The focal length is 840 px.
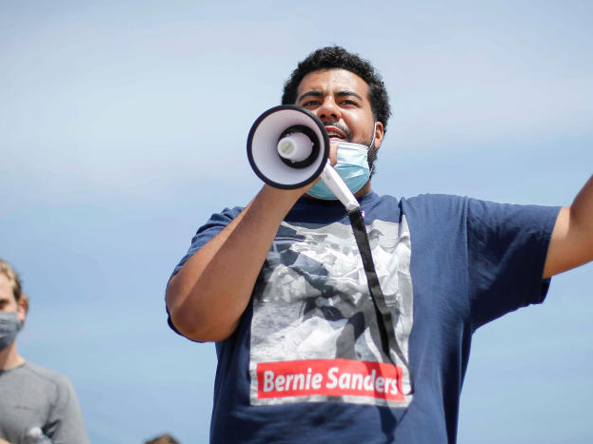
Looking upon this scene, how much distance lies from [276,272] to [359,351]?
41 centimetres

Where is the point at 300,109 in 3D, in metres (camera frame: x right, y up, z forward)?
(0.01, 0.36, 2.70)

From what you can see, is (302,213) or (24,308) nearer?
(302,213)

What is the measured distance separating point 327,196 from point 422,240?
420 millimetres

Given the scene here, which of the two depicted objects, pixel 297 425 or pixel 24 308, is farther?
pixel 24 308

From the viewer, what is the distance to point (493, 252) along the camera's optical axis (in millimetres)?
3042

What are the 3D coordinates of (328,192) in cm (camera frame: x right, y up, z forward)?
(12, 11, 323)

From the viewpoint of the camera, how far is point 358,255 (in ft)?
9.74

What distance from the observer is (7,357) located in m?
4.59

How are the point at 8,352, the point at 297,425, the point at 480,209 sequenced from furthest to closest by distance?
the point at 8,352, the point at 480,209, the point at 297,425

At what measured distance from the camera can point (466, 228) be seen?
122 inches

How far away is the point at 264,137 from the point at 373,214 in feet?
2.25

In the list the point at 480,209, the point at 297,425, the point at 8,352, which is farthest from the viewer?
the point at 8,352

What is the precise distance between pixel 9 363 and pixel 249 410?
2.39m

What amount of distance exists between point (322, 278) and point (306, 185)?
0.35m

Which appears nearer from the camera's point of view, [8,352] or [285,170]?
[285,170]

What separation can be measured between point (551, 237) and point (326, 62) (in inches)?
59.1

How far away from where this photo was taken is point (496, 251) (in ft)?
9.97

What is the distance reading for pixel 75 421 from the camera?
457 cm

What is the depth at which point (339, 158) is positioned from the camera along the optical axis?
10.6ft

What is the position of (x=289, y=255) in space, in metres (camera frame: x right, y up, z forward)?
(-0.02, -0.12, 2.97)

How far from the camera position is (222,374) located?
2933 millimetres

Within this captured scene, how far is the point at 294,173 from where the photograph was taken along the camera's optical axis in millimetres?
2747
